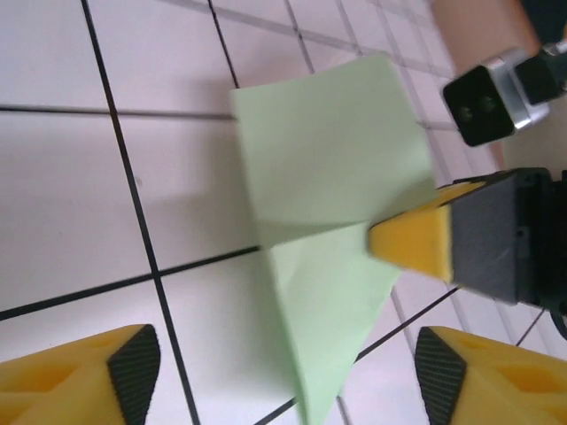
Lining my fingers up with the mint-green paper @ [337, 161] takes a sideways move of 2.8 cm to the right.
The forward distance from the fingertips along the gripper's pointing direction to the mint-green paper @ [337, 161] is 11.2 cm.
